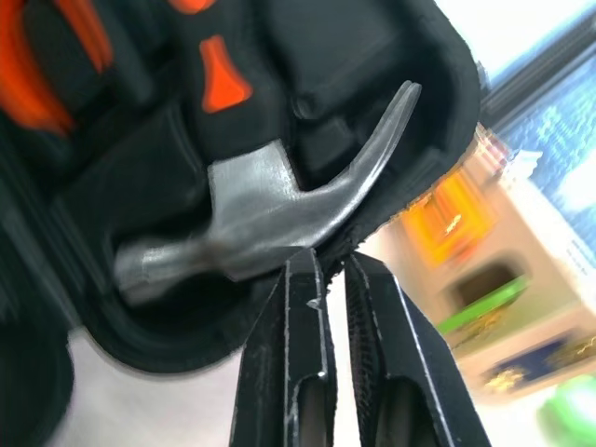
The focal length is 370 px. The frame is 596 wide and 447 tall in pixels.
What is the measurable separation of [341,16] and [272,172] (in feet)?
0.165

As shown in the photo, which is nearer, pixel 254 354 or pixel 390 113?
pixel 254 354

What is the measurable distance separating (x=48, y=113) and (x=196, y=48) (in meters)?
0.052

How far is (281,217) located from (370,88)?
0.046m

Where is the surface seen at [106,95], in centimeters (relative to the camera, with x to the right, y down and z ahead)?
(-5.9, -4.0, 11.4)

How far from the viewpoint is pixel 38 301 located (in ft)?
0.365

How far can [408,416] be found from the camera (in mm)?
61

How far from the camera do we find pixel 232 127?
0.111 meters

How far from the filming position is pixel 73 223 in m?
0.121

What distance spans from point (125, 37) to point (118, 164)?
0.126 feet

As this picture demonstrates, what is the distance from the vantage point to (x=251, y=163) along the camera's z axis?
0.113 meters

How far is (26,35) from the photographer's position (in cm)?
11.0

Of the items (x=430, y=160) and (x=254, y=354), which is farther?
(x=430, y=160)

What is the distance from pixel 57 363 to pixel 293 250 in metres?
0.079

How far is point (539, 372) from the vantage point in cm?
29.9

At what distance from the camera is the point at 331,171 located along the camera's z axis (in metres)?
0.111

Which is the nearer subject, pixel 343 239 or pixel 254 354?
pixel 254 354

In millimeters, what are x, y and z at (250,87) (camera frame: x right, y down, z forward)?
(-13, -41, 110)

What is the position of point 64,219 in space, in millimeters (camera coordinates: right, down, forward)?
(-76, -1, 121)

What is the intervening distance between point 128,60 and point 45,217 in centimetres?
5.7

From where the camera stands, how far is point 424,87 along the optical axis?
0.342ft
